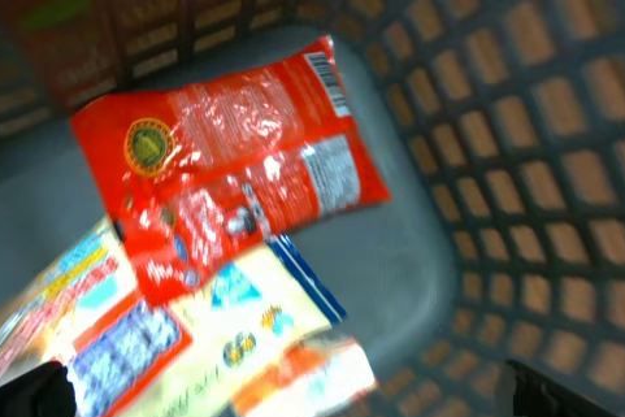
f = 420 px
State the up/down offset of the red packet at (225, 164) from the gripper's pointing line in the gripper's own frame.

8 mm up

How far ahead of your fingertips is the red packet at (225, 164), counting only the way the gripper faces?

Approx. 144 mm

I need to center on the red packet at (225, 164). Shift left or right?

Left

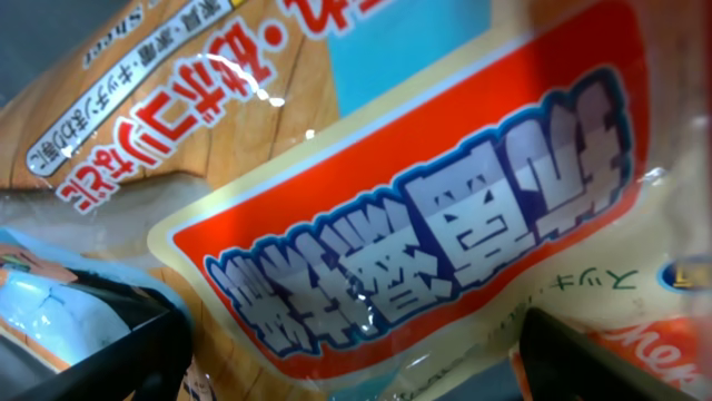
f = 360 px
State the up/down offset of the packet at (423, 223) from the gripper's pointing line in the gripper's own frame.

40 mm up

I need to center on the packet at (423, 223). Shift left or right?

Right

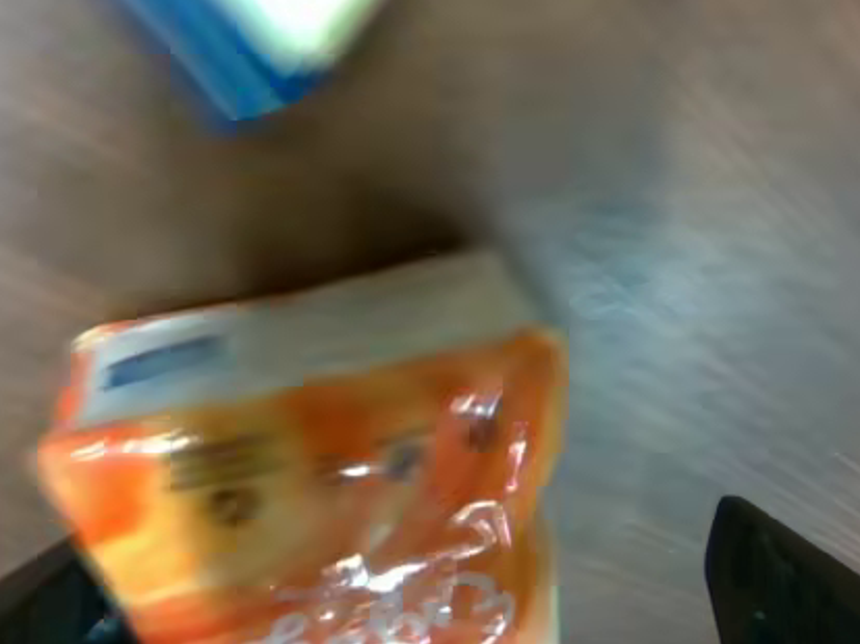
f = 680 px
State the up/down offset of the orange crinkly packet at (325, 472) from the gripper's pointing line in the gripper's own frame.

26 mm up

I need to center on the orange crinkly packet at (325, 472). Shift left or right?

Left

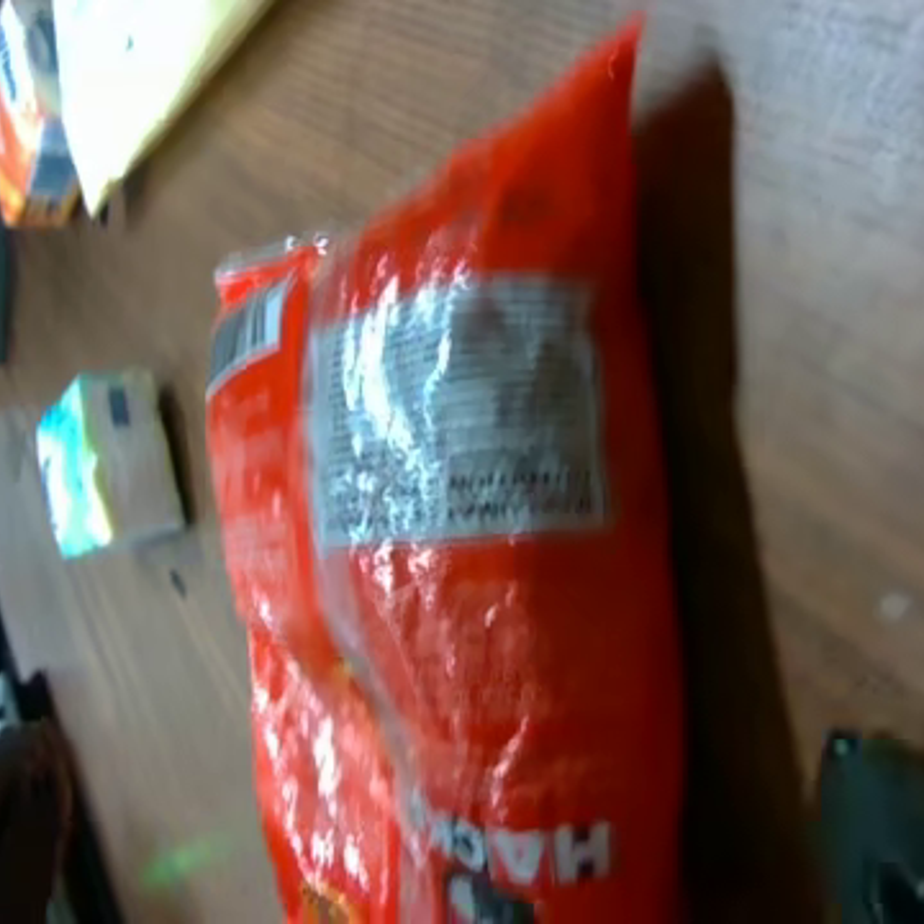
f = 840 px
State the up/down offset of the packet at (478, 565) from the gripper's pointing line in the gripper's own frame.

19 mm up

